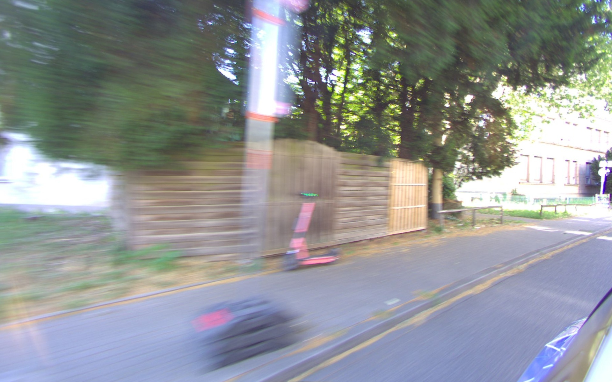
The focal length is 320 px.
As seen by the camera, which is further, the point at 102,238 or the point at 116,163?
the point at 102,238

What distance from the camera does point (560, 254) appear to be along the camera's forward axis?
716cm

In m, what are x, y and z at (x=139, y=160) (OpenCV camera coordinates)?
(-1.99, -0.32, 3.87)

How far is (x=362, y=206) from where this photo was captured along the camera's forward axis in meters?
6.80

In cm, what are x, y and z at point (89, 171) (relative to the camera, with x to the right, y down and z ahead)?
(-241, -17, 358)

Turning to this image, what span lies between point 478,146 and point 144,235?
1007cm

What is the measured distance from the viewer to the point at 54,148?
3.41 m

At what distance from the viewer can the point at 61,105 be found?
3.43m

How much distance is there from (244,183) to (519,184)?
32.1 metres

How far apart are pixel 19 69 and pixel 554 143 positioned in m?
40.9

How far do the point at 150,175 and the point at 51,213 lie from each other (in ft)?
22.0

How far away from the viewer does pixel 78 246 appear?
5.34m

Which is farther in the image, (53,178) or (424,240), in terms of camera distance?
(424,240)

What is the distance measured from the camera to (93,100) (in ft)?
12.3

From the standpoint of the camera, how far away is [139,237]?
4.57 m

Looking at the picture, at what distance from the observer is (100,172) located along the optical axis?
356 centimetres

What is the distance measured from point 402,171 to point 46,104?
6.75m

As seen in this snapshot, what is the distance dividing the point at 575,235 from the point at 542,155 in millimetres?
27403

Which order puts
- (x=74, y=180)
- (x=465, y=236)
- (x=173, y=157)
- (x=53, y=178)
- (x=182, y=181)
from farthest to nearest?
(x=74, y=180)
(x=465, y=236)
(x=182, y=181)
(x=173, y=157)
(x=53, y=178)

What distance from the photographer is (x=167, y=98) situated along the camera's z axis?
148 inches

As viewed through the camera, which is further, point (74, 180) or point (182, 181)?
point (74, 180)

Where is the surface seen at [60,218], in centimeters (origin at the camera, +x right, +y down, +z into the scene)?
(-599, 74, 785)

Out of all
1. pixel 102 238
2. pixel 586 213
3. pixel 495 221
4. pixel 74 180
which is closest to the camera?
pixel 102 238
